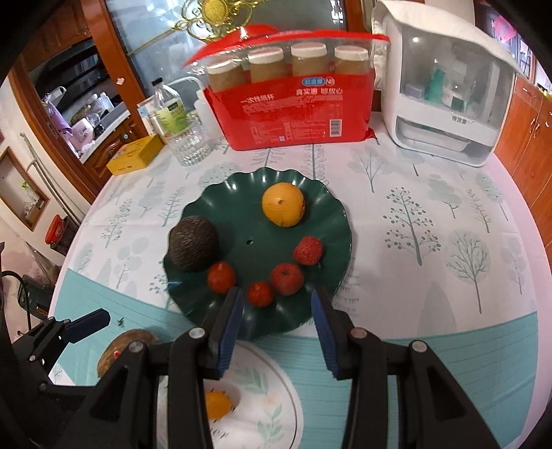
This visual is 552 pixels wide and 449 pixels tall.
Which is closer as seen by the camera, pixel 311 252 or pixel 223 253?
pixel 311 252

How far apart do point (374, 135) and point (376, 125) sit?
0.06 metres

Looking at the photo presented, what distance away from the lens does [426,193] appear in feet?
0.89

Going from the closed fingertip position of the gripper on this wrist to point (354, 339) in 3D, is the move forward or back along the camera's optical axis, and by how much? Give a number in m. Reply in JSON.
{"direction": "back", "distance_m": 0.056}

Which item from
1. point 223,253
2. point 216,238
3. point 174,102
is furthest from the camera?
point 174,102

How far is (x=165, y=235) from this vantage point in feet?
1.04

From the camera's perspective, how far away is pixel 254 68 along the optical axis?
245mm

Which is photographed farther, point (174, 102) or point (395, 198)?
point (174, 102)

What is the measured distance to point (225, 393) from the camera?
0.18m

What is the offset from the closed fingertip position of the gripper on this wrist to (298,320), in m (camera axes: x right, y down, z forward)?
(0.020, 0.044, 0.064)

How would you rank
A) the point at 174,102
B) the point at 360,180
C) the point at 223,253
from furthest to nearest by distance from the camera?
the point at 174,102
the point at 360,180
the point at 223,253

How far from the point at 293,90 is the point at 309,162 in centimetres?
12.9

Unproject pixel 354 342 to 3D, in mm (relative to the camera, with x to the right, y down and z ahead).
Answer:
(31, 41, 72)

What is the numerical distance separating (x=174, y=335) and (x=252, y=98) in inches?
14.29

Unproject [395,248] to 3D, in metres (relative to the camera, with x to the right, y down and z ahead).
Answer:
(0.150, 0.014, 0.236)

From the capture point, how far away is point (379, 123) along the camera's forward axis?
0.39m

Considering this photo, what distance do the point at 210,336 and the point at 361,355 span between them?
0.06 m

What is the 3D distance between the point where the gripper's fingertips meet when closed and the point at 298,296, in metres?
0.10

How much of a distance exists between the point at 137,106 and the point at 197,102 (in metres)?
0.30

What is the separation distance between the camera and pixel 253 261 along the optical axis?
256 millimetres

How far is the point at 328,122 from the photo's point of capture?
324mm

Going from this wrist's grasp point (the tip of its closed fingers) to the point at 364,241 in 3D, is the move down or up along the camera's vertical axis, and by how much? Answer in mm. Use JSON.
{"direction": "up", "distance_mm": 31}

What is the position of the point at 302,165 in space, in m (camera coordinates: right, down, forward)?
(0.044, -0.123, 0.345)

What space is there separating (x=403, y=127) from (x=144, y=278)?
51.7 centimetres

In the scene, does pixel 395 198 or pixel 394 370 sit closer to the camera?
pixel 394 370

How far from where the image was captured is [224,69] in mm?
240

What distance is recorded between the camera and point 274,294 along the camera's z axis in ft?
0.74
